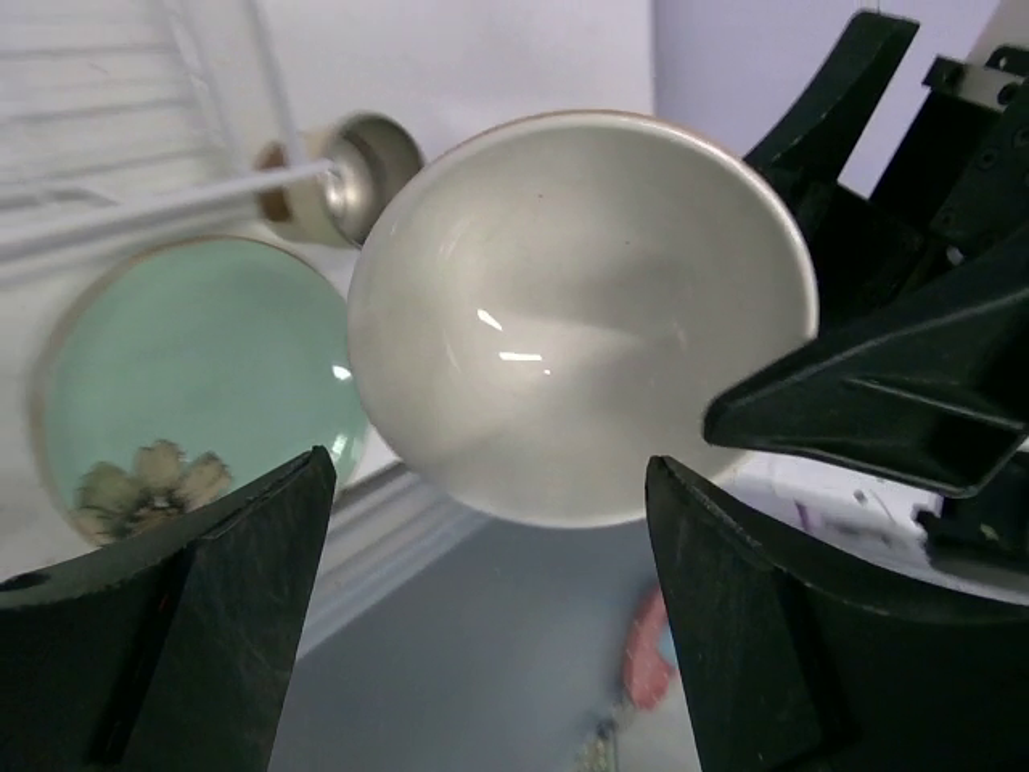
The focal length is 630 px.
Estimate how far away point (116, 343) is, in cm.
32.3
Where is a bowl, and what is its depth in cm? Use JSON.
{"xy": [584, 272], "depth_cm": 18.1}
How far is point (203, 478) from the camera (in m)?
0.37
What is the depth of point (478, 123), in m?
0.52
